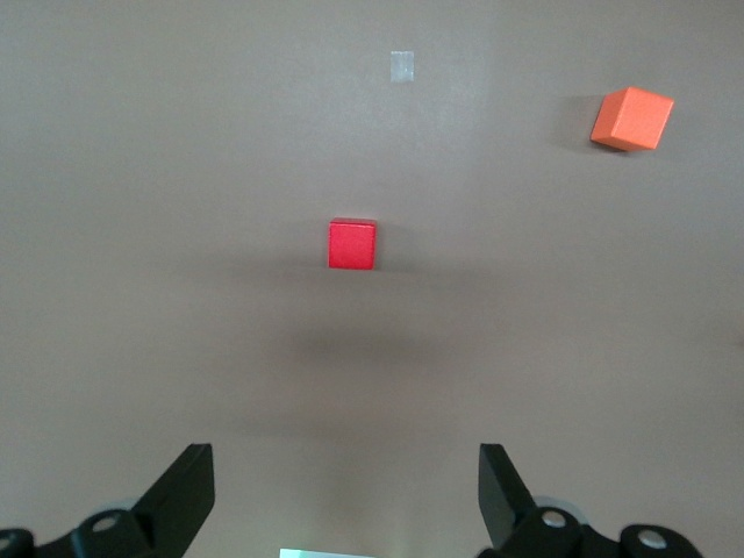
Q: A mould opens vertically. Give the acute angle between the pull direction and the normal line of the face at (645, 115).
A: About 1 degree
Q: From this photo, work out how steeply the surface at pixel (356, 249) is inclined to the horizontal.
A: About 1 degree
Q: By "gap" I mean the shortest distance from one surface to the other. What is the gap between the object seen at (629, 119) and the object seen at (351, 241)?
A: About 24.5 centimeters
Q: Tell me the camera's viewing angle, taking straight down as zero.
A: About 14 degrees
